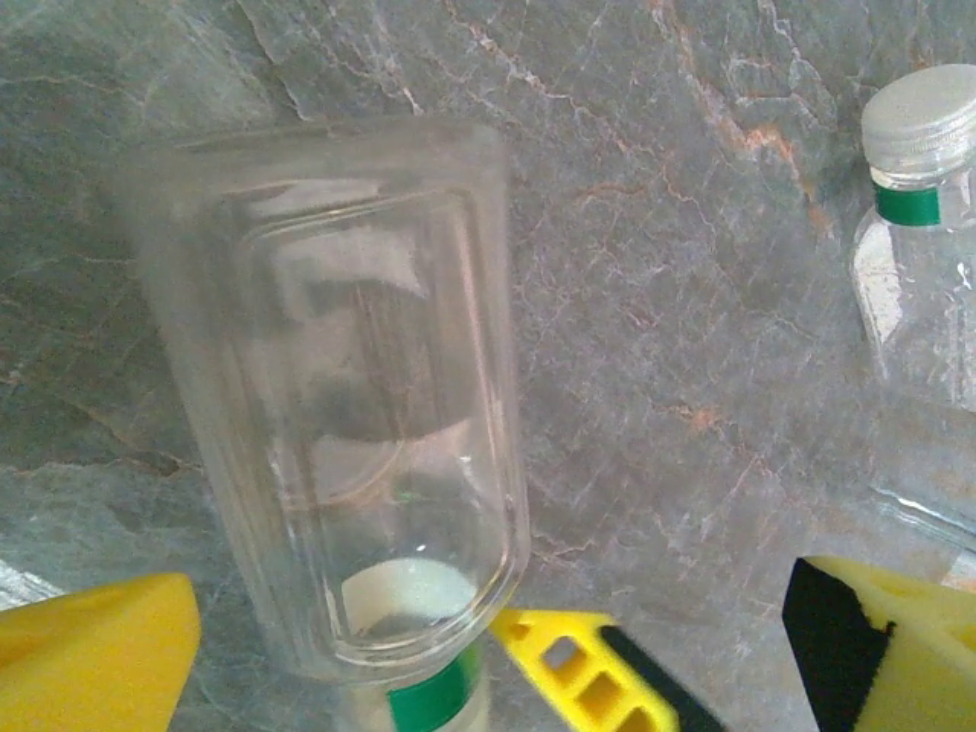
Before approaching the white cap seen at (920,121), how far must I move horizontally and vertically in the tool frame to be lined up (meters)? 0.157m right and 0.058m up
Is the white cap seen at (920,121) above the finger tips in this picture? yes
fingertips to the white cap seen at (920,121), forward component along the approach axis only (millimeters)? approx. 168mm
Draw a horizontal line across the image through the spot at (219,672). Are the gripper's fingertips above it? yes
